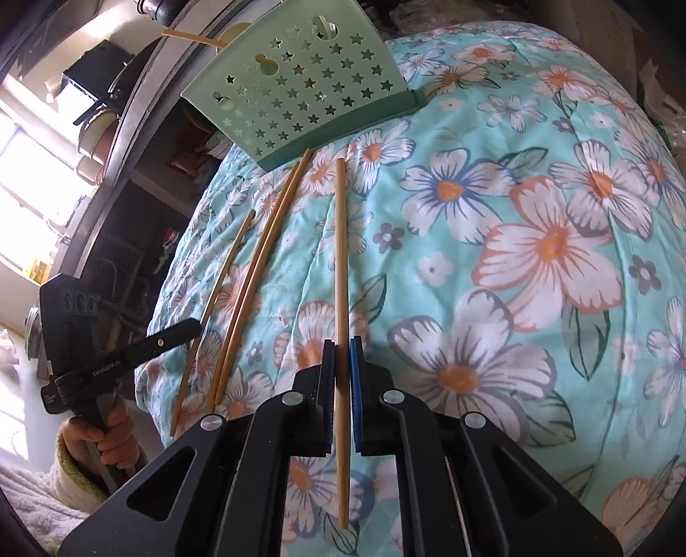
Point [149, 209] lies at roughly 122.5 centimetres from the camera.
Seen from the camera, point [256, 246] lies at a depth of 21.4 centimetres.
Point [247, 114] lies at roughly 20.7 centimetres from the camera.
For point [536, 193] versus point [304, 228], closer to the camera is point [536, 193].
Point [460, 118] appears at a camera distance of 14.3 centimetres.
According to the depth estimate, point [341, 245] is 15.5 centimetres from the camera.
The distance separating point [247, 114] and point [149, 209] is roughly 148.2 centimetres.
